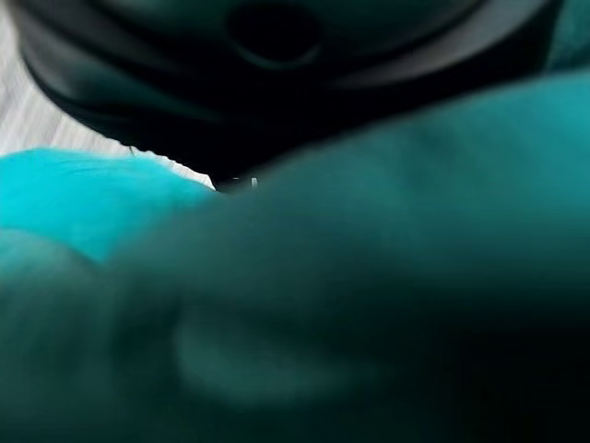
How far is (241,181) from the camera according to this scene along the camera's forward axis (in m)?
0.07

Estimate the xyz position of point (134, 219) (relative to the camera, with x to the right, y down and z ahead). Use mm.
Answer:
(-40, -3, 65)

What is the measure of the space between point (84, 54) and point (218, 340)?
2.20 inches

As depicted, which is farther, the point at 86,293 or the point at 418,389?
the point at 418,389

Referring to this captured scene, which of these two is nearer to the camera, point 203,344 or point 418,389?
point 203,344

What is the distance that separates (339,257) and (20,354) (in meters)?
0.06

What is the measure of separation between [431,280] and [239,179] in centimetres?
5.0

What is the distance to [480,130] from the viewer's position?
0.05 metres

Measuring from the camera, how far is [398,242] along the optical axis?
4.5cm

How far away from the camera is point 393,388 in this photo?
60 millimetres

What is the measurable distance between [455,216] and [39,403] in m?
0.08

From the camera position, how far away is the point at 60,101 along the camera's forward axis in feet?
0.23

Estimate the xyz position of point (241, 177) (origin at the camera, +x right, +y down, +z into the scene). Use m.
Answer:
(-0.016, -0.013, 0.069)

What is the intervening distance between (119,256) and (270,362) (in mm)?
39

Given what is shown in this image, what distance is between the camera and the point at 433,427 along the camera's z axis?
57 millimetres

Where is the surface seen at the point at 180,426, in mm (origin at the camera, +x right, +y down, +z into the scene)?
(-23, 36, 51)

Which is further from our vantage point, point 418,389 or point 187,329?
point 418,389

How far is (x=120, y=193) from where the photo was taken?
0.234ft

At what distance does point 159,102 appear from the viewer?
5.4 cm

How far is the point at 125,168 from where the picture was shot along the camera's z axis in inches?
3.21
